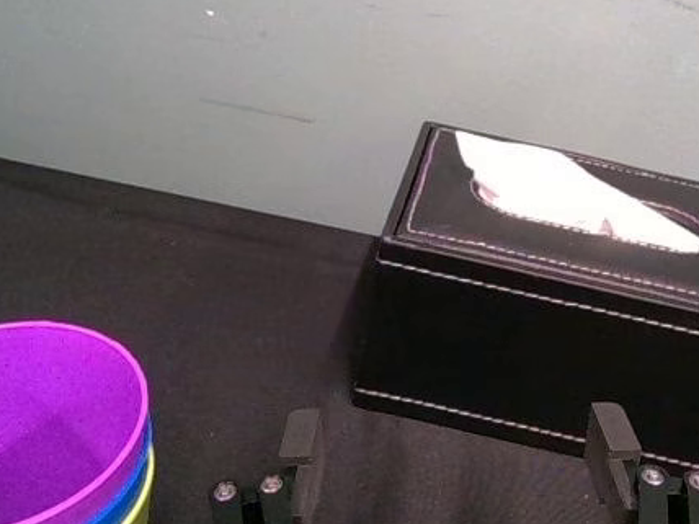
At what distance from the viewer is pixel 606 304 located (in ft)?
0.785

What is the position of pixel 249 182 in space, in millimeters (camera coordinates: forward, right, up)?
(724, -109, 88)

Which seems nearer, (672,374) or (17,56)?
(672,374)

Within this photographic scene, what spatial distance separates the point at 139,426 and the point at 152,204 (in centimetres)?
29.0

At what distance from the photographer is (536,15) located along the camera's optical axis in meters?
0.558

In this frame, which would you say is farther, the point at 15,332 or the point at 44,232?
the point at 44,232

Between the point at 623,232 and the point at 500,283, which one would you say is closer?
the point at 500,283

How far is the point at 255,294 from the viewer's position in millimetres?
362

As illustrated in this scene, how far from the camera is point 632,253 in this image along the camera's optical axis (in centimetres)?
26.1

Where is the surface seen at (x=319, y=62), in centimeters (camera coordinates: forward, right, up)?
(63.1, -2.8, 19.3)

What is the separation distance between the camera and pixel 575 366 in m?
0.259

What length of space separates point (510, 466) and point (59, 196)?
1.035ft

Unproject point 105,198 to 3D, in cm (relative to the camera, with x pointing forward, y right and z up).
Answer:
(42.2, -15.3, 4.0)

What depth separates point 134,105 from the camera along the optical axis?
0.706 m

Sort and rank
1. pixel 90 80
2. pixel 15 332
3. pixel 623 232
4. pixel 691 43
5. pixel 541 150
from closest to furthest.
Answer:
pixel 15 332, pixel 623 232, pixel 541 150, pixel 691 43, pixel 90 80

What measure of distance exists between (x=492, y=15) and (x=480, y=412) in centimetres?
40.9

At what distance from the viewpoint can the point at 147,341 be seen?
0.324 meters

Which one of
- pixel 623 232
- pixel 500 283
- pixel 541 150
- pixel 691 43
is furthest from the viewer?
pixel 691 43

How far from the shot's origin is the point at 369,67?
62.2cm

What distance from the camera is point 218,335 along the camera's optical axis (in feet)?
1.095

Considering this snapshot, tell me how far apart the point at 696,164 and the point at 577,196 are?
15.81 inches

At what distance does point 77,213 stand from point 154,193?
48mm

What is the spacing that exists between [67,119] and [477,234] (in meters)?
0.613
